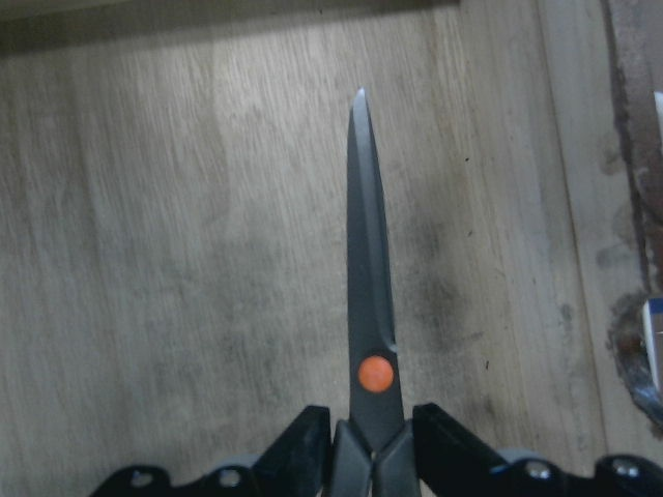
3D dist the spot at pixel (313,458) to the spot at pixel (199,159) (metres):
0.115
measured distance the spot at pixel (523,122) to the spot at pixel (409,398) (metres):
0.114
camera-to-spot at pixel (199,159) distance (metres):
0.182
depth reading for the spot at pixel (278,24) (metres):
0.182
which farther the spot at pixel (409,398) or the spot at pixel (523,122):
spot at pixel (409,398)
